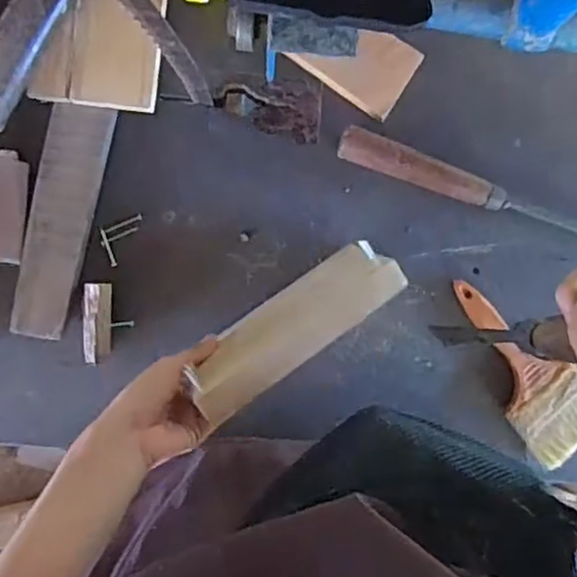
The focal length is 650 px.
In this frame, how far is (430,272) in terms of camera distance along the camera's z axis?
0.622 meters

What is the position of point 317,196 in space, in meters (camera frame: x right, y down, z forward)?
(0.028, -0.087, 0.611)

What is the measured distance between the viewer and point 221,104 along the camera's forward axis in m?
0.600

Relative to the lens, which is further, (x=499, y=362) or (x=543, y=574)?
(x=499, y=362)

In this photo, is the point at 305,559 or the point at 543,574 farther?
the point at 543,574

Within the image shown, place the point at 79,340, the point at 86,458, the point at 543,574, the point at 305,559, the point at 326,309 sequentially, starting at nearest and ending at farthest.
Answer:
the point at 305,559 → the point at 543,574 → the point at 86,458 → the point at 326,309 → the point at 79,340

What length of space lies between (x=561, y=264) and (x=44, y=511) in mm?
496

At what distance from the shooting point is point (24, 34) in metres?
0.536

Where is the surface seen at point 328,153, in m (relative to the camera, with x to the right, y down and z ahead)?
(0.038, -0.128, 0.609)

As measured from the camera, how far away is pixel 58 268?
580mm

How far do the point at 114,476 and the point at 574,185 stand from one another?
49.8cm

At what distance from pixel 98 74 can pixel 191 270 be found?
0.621 ft

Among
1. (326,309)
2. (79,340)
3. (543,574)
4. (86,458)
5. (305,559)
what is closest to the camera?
(305,559)

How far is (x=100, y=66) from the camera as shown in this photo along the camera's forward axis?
0.564 meters

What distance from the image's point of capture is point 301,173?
61.1 cm

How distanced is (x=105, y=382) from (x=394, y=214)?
0.306 metres

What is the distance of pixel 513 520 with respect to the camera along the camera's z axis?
385mm

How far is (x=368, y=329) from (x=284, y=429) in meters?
0.119

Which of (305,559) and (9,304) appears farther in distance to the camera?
(9,304)

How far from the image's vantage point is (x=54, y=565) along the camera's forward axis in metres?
0.425

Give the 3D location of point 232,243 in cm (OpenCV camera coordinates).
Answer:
(-5.1, -4.2, 60.0)

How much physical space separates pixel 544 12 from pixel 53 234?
0.429 meters

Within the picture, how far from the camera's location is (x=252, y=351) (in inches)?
19.75
